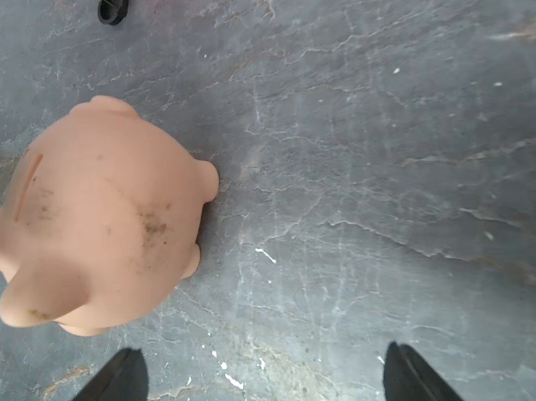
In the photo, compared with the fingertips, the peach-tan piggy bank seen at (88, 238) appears higher.
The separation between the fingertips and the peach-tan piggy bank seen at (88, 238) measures 0.108 m.
